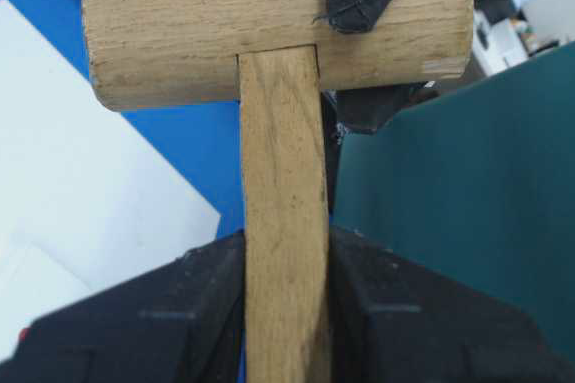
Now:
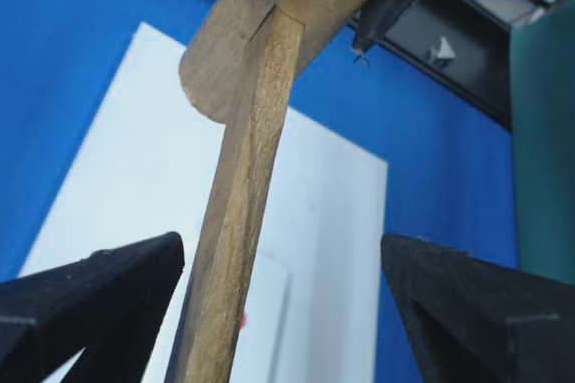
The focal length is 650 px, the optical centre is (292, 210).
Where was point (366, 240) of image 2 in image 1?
hidden
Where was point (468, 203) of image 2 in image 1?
hidden
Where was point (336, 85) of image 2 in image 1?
[186, 123]
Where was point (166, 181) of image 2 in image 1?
out of view
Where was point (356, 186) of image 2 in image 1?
[187, 229]
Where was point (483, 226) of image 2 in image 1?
hidden
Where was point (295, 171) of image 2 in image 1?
[132, 199]
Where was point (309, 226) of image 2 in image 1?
[135, 259]
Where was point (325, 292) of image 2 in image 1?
hidden
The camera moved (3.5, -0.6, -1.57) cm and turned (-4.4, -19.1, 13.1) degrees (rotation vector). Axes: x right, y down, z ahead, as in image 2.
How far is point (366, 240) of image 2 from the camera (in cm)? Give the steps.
In image 1: hidden, so can't triangulate
Depth ≈ 47.9 cm
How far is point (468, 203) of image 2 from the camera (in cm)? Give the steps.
In image 1: hidden, so can't triangulate
Depth ≈ 58.0 cm
